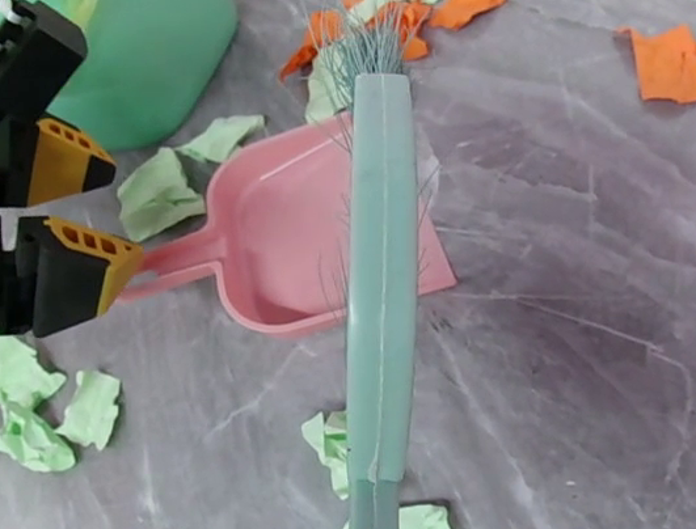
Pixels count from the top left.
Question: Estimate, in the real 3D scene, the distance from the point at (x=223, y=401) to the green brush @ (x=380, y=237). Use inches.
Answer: 10.4in

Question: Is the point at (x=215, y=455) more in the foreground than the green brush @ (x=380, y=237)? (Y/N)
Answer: N

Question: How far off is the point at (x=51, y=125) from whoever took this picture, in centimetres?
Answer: 28.7cm

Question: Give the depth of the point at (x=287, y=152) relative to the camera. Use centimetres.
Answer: 36.6cm

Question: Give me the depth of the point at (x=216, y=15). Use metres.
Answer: 0.435m

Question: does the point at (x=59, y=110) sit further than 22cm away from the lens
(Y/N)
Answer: Y

